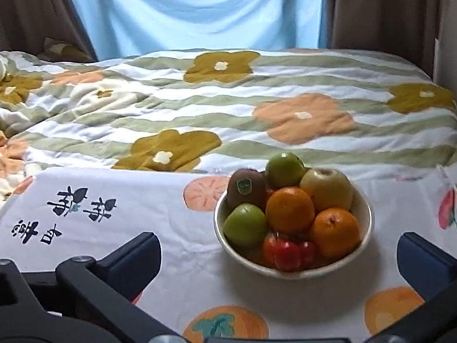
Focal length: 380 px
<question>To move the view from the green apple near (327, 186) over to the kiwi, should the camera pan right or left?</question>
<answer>left</answer>
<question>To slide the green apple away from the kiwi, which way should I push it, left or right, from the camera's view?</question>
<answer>right</answer>
